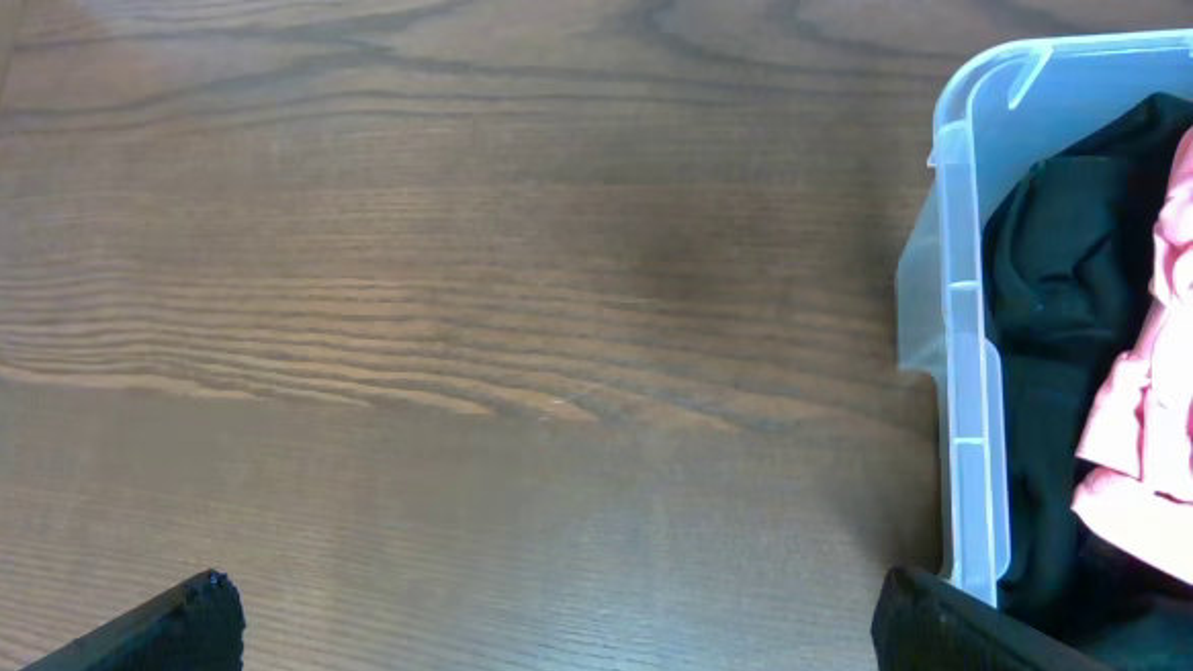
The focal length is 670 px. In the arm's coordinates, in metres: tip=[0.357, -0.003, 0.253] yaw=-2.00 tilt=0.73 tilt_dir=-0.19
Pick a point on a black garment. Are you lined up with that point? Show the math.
Black garment: pixel (1067, 232)
Going straight down, the gripper lands at: (647, 557)
Gap right in the picture: about 0.169 m
Gap up in the picture: about 0.124 m
Picture right, in the arm's axes = (cos(yaw), sin(yaw)) = (cos(-2.00), sin(-2.00)) = (-0.416, -0.909)
Picture up, in the arm's axes = (-sin(yaw), cos(yaw)) = (0.909, -0.416)
Move = gap right * picture right + gap up * picture up = 0.169 * (-0.416, -0.909) + 0.124 * (0.909, -0.416) = (0.042, -0.205) m
Target = tip + move = (0.357, -0.003) + (0.042, -0.205) = (0.399, -0.208) m
Length of the move = sqrt(0.042^2 + (-0.205)^2) = 0.209 m
Lined up (within 0.02 m)? 0.209 >= 0.02, so no
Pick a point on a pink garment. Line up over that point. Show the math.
Pink garment: pixel (1132, 504)
Going straight down, the gripper lands at: (647, 557)
Gap right in the picture: about 0.173 m
Gap up in the picture: about 0.022 m
Picture right, in the arm's axes = (cos(yaw), sin(yaw)) = (cos(-2.00), sin(-2.00)) = (-0.416, -0.909)
Picture up, in the arm's axes = (-sin(yaw), cos(yaw)) = (0.909, -0.416)
Move = gap right * picture right + gap up * picture up = 0.173 * (-0.416, -0.909) + 0.022 * (0.909, -0.416) = (-0.052, -0.166) m
Target = tip + move = (0.357, -0.003) + (-0.052, -0.166) = (0.305, -0.169) m
Length of the move = sqrt((-0.052)^2 + (-0.166)^2) = 0.174 m
Lined up before moving (within 0.02 m)? 0.174 >= 0.02, so no
